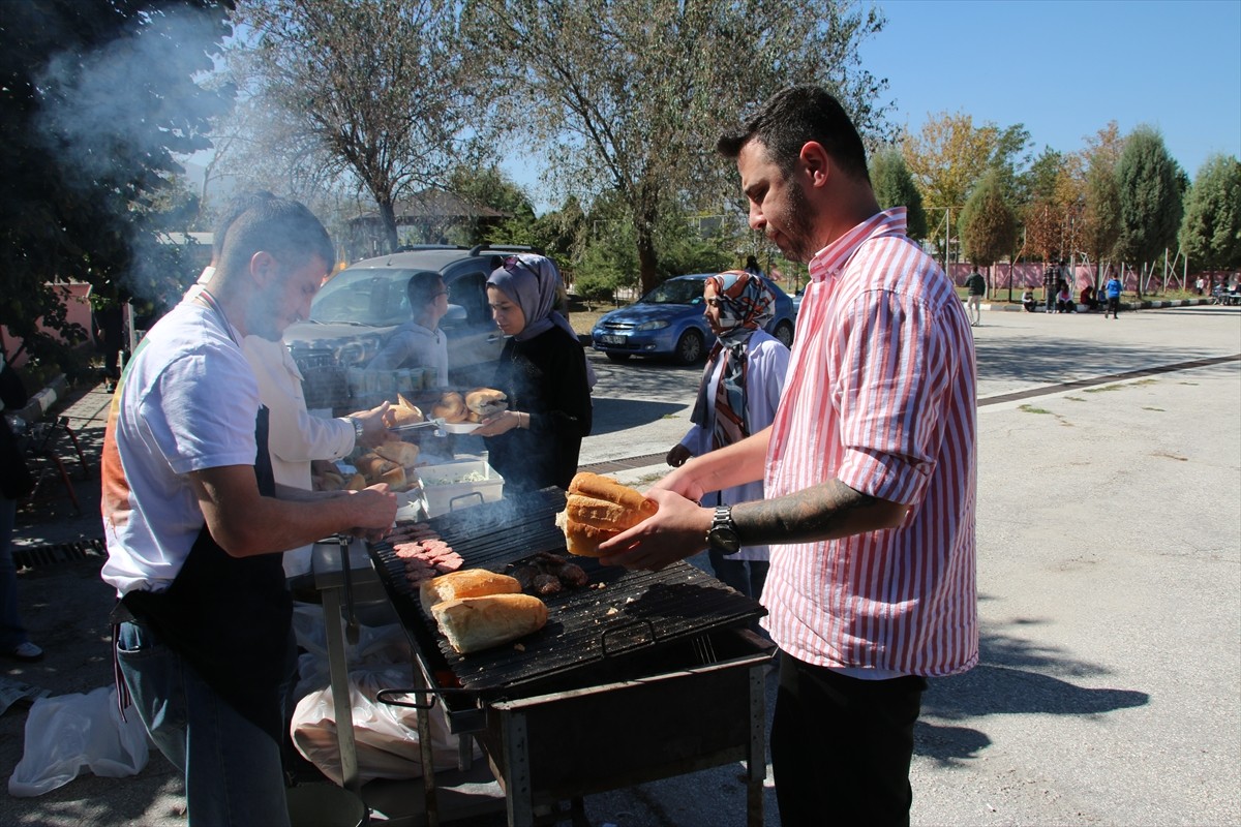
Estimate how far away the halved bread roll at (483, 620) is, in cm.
226.4
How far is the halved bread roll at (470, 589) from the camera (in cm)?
250.2
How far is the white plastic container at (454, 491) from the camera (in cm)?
373.0
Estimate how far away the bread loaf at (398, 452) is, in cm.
403.1
